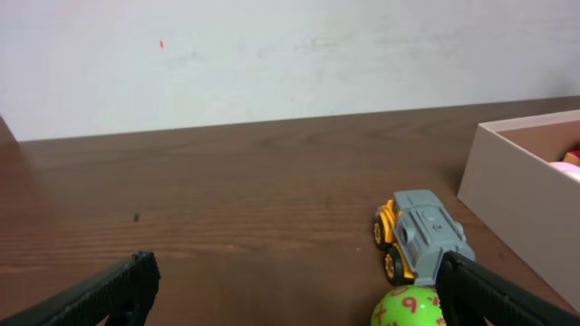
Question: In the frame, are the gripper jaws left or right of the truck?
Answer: Left.

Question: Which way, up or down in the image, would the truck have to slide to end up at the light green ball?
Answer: Down.

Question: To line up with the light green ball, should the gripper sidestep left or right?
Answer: Right.

